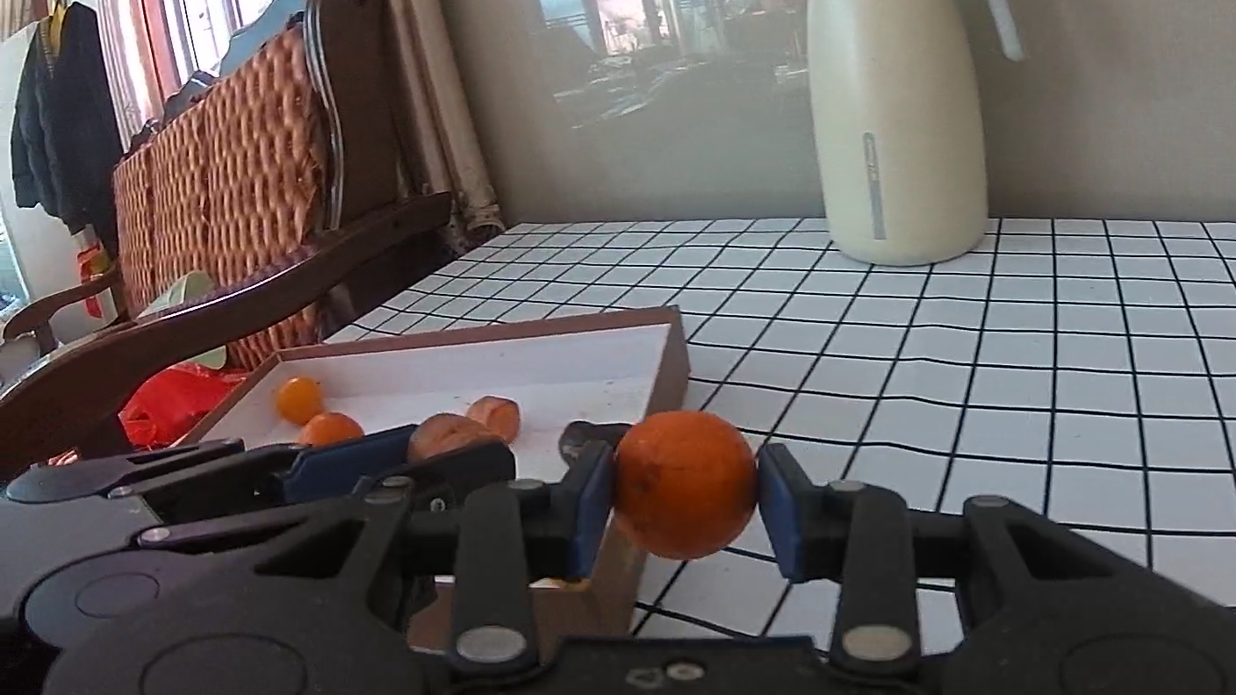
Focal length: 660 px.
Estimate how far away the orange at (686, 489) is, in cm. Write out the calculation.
Actual span ≈ 3.2 cm
Opposite edges: (686, 411), (686, 559)
Span in the image = 559 - 411 = 148 px
Depth = focal length × actual span / span in the image = 660 × 3.2 / 148 = 14.3 cm
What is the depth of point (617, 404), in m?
0.378
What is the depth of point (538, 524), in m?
0.094
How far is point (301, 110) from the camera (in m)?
0.696
